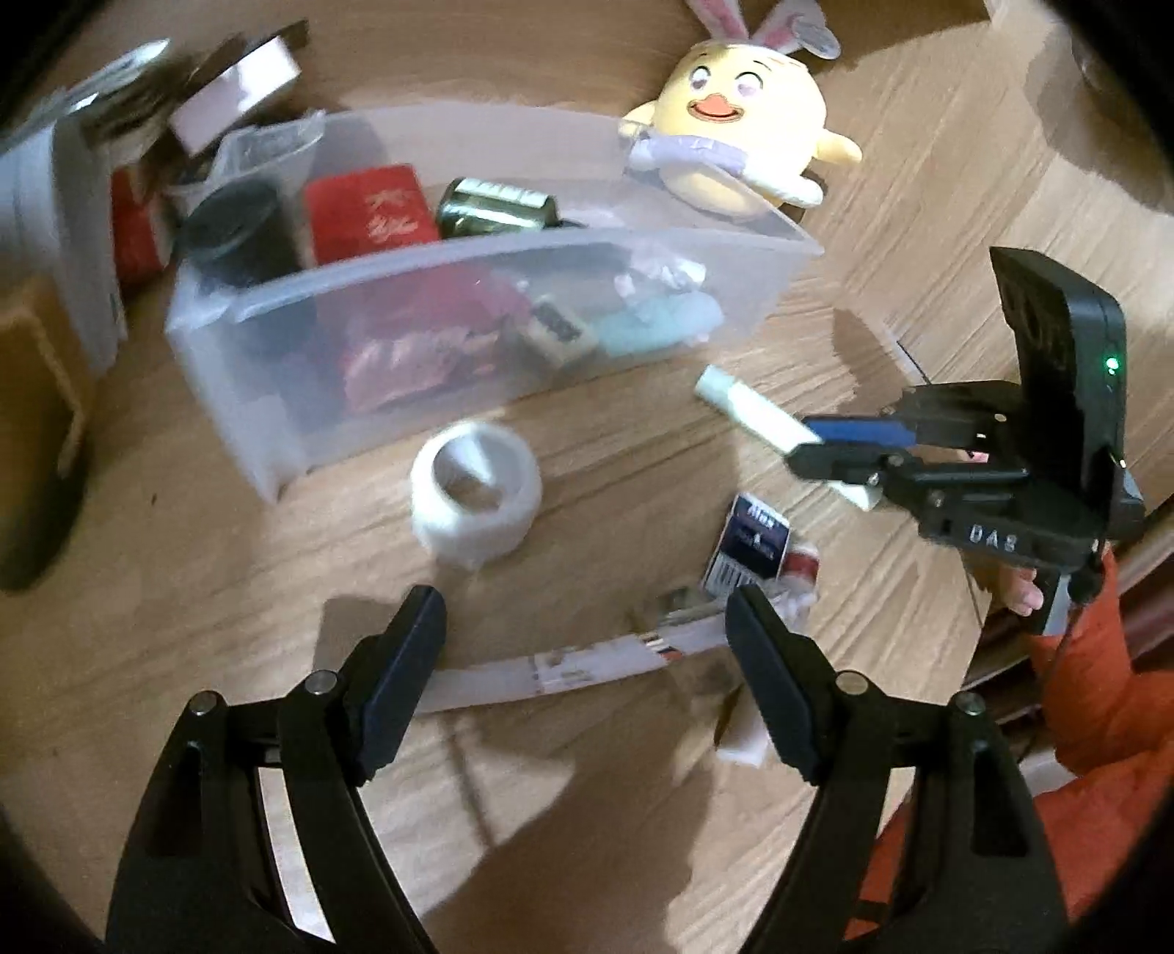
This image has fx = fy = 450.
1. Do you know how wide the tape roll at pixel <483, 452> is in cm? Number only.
3.6
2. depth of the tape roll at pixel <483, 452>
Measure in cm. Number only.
13.6
